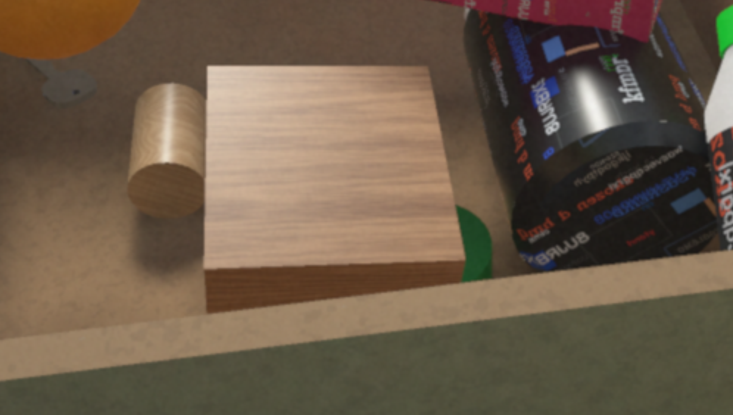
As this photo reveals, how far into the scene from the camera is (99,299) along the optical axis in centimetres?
45.2

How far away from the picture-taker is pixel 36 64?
0.562 m

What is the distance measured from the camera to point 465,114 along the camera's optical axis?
0.517 meters

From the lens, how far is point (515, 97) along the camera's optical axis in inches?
16.12

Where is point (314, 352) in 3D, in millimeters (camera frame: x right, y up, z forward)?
(-10, -28, 220)

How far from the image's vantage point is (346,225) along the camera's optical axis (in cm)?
35.5

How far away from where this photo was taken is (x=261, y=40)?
56.9cm

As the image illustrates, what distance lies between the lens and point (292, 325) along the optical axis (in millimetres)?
220

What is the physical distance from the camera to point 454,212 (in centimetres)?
36.2

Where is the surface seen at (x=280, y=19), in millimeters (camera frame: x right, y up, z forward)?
(-45, 99, 581)

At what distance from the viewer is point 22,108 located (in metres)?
0.542

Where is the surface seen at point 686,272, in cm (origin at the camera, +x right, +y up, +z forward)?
(6.6, -1.4, 22.2)
